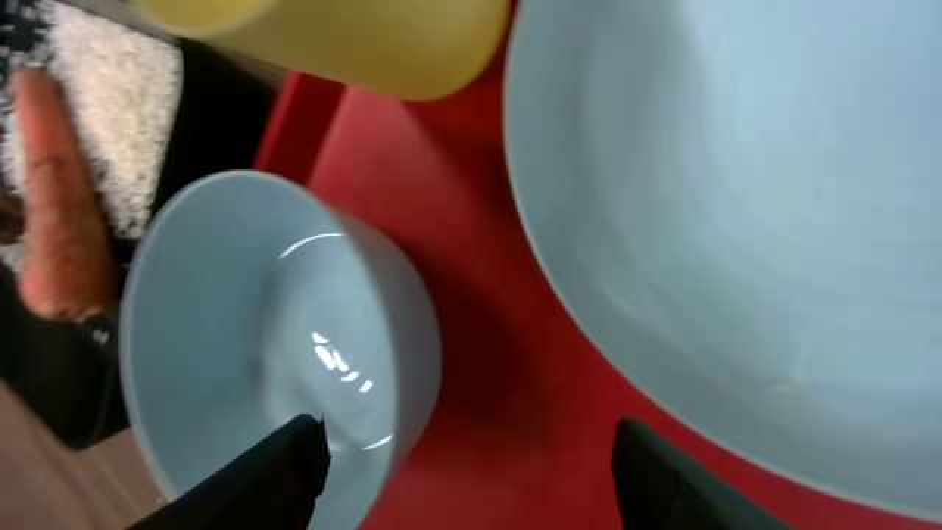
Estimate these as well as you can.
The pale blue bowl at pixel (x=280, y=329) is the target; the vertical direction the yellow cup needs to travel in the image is down.
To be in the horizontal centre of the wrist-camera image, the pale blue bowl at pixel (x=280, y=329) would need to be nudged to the right.
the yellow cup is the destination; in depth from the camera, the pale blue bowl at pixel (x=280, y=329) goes closer
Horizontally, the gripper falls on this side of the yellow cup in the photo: right
